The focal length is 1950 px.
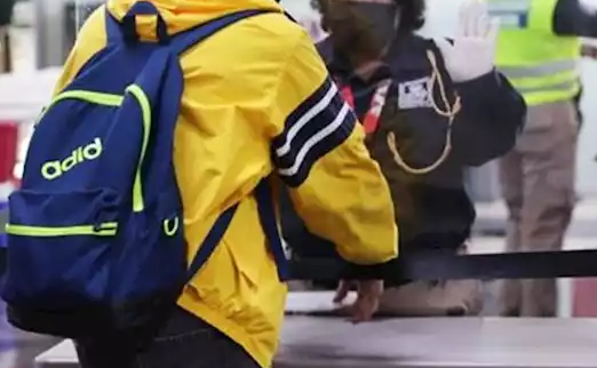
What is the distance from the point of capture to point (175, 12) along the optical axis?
301 cm

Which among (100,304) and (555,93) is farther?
(555,93)

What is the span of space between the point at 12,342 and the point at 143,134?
18.1 feet

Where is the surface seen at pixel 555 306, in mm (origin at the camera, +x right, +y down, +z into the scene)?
(941, 452, 7217)

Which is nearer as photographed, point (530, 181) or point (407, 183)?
point (407, 183)

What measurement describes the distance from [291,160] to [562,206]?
14.5ft

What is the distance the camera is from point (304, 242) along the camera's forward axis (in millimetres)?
3656

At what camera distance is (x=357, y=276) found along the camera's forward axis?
357cm

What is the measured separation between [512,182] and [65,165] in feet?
15.2

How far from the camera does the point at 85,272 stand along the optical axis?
292cm

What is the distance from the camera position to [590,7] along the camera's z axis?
7.95 metres

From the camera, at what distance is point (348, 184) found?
3127 mm

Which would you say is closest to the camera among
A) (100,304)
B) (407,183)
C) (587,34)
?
(100,304)

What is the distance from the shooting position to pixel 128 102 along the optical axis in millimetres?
2920

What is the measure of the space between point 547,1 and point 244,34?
451cm

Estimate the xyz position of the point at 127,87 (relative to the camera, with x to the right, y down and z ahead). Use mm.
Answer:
(-259, -147, 2945)

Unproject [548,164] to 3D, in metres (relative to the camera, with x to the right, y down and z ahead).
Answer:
(0.93, -0.07, 7.29)

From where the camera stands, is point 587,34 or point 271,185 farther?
point 587,34

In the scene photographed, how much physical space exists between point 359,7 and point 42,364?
91cm

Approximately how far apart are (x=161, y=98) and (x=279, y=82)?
0.19 metres

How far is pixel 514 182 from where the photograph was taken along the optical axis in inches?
293

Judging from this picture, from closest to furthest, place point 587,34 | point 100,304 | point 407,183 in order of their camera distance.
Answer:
point 100,304, point 407,183, point 587,34

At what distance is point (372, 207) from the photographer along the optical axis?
3.19 meters
